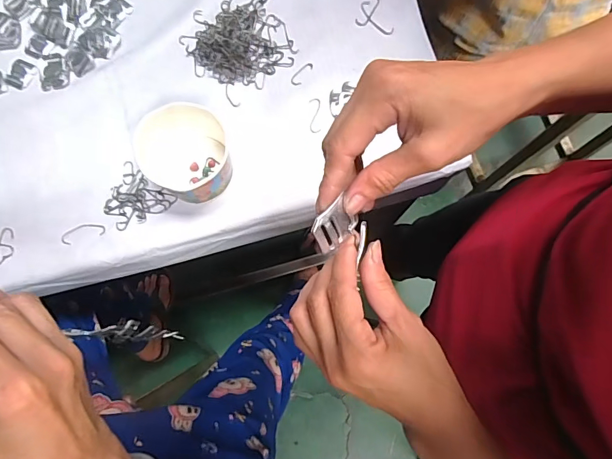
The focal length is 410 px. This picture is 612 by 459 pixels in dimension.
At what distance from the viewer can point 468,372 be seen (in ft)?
1.072

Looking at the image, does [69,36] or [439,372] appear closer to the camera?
[439,372]

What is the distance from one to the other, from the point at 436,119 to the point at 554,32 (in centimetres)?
48.0

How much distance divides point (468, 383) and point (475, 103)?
218 millimetres

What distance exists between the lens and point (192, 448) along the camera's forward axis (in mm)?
498

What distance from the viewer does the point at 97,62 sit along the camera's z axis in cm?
50.7

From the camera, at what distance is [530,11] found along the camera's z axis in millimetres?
538

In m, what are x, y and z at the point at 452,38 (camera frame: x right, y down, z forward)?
(0.215, -0.279, 0.612)

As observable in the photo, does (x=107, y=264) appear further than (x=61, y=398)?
Yes

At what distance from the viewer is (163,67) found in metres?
0.509

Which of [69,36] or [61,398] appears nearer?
[61,398]

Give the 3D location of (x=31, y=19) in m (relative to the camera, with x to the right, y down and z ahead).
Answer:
(-0.347, -0.265, 0.519)

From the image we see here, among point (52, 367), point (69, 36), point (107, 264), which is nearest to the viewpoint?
point (52, 367)

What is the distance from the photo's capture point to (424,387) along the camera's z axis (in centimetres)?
23.3

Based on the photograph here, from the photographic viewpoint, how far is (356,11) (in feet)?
1.711

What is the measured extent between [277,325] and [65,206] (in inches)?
19.66

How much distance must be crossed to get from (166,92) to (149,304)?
76.7cm

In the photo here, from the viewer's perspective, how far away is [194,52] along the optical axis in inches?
20.15

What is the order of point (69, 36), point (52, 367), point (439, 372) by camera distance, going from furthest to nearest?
point (69, 36) > point (439, 372) > point (52, 367)

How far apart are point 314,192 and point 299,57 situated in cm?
17.2

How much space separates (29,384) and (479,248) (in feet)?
1.099

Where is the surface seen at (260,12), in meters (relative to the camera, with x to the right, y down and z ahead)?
(-0.057, -0.272, 0.522)

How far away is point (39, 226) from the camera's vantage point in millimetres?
465
